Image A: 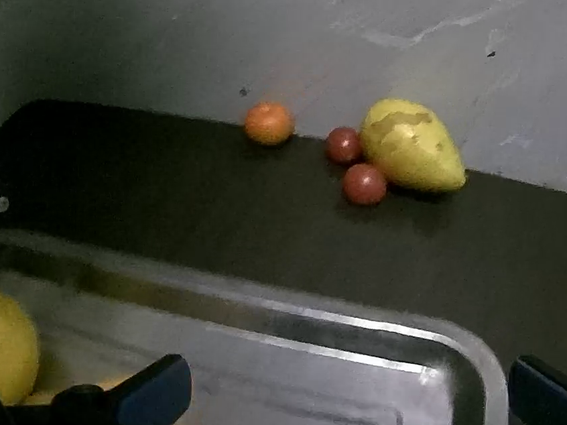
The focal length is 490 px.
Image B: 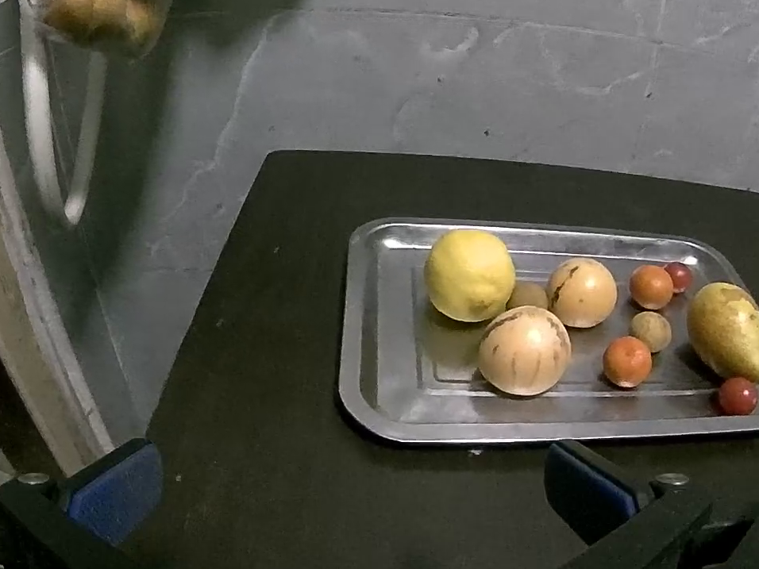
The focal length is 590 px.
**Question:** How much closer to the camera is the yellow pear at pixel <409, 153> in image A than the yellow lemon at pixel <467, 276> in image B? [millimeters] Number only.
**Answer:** 54

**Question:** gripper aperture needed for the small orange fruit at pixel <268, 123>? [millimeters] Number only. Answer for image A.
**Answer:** 34

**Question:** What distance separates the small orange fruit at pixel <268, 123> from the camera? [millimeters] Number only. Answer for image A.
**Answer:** 309

